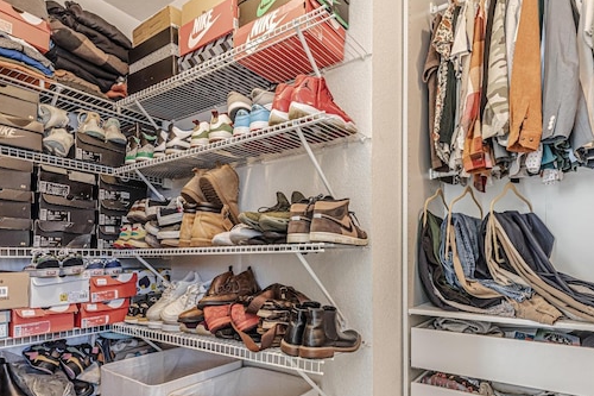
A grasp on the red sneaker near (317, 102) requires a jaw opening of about 0.1 m.
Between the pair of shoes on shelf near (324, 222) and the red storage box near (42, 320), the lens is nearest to the pair of shoes on shelf.
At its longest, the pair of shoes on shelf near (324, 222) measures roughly 0.2 m.
